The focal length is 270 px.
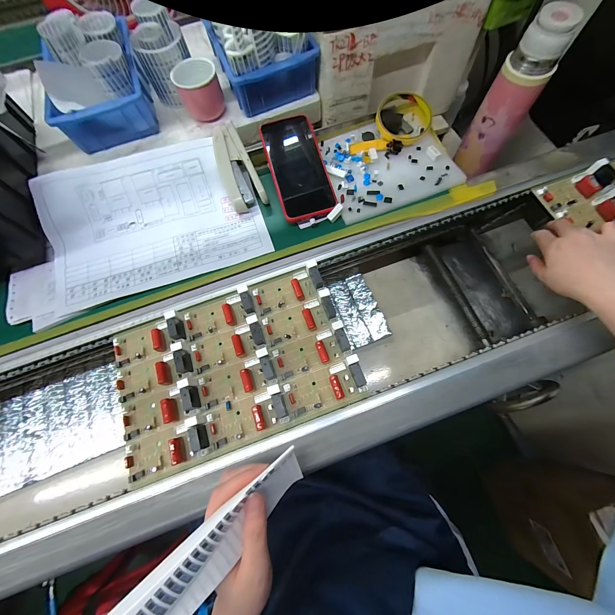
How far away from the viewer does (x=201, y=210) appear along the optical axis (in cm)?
40.3

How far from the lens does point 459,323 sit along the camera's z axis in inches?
17.27

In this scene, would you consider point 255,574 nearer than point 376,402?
Yes

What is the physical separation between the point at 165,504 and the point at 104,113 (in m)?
0.490

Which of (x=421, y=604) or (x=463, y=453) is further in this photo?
(x=463, y=453)

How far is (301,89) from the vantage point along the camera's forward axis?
407 mm

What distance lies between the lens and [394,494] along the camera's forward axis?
409 millimetres

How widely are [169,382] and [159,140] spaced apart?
35.9cm

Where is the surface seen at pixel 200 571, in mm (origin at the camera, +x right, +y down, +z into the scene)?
(-77, 191, 194)

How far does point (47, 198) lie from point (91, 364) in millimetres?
255

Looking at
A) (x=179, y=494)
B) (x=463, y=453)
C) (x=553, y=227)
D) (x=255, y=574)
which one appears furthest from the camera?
(x=463, y=453)

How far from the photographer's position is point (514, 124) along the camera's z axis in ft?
1.332

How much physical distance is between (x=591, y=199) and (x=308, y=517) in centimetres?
62.0

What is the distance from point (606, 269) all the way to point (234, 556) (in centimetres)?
43.9

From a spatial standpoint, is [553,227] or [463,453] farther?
[463,453]

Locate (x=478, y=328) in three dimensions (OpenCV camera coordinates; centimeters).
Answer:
(25.5, 3.2, 40.1)

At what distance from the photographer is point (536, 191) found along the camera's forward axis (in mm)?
393

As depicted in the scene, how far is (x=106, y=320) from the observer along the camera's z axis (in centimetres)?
35.2

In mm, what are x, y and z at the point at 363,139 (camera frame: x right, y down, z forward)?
(88, -265, 423)

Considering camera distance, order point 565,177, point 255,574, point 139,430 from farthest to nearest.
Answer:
1. point 565,177
2. point 139,430
3. point 255,574

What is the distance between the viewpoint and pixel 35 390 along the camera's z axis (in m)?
0.430

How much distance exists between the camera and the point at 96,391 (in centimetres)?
42.9

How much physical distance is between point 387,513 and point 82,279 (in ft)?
1.767
